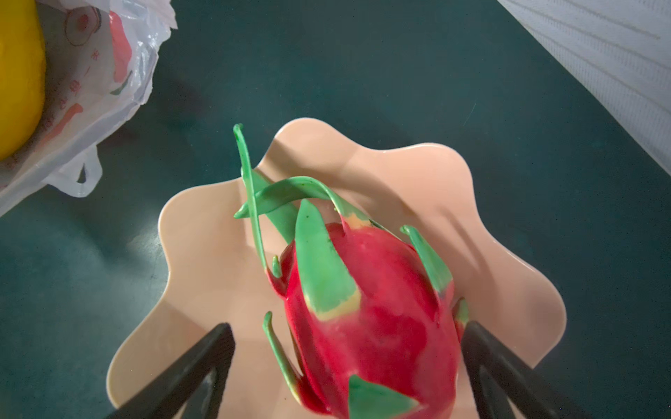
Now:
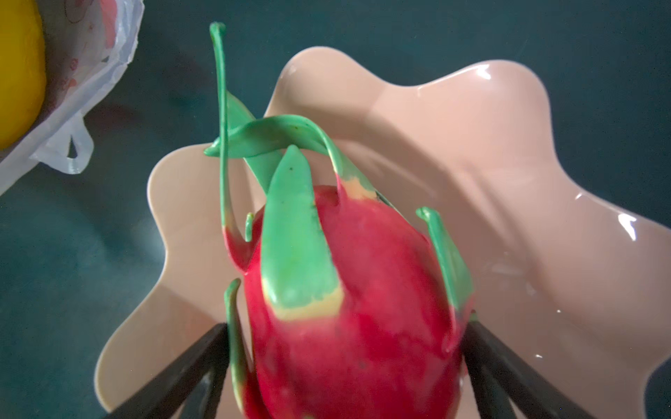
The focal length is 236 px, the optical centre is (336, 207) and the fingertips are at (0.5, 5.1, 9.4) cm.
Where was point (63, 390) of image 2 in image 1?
[49, 395]
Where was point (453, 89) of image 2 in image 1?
[408, 157]
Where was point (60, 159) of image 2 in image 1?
[69, 183]
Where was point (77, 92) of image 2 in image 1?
[92, 124]
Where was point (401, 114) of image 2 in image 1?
[372, 166]
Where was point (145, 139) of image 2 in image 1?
[143, 160]
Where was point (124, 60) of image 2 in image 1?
[138, 100]
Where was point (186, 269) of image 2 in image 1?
[184, 285]
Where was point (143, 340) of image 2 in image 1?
[146, 346]
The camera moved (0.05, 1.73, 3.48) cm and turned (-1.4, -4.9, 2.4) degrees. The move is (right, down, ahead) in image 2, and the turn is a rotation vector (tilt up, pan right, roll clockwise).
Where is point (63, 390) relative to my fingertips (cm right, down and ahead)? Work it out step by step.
Same point in image 1: (49, 395)
Lens distortion: small
Corrected for the turn = (49, 395) rotated by (1.4, 4.9, -2.4) degrees = (106, 380)
Parallax in x = 106 - 63 = 43 px
Pixels from centre = 106 - 336 = -230 px
Depth = (focal length · move right - pixels from centre · move ahead) / parallax = (236 · 0.05 - (-230) · 3.48) / 43 = (11.8 - (-800.4)) / 43 = 812.2 / 43 = 18.9 cm
Right of the camera ≈ -22.0 cm
Down from the camera ≈ 13.8 cm
Offset = (right, down, depth) - fingertips = (-22.0, 13.8, 18.9) - (0.5, 5.1, 9.4) = (-22.5, 8.7, 9.5) cm
Is that point where the fingertips would close? no
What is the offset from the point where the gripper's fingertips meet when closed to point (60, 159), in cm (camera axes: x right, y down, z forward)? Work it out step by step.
Same point in image 1: (69, 183)
Lens distortion: small
Corrected for the turn = (69, 183) rotated by (1.4, 4.9, -2.4) degrees = (110, 189)
Parallax in x = 110 - 60 = 50 px
Pixels from centre = 110 - 336 = -226 px
Depth = (focal length · move right - pixels from centre · move ahead) / parallax = (236 · 0.05 - (-226) · 3.48) / 50 = (11.8 - (-786.48)) / 50 = 798.28 / 50 = 16.0 cm
Right of the camera ≈ -18.9 cm
Down from the camera ≈ -3.1 cm
Offset = (right, down, depth) - fingertips = (-18.9, -3.1, 16.0) - (0.5, 5.1, 9.4) = (-19.4, -8.2, 6.6) cm
Is that point where the fingertips would close? no
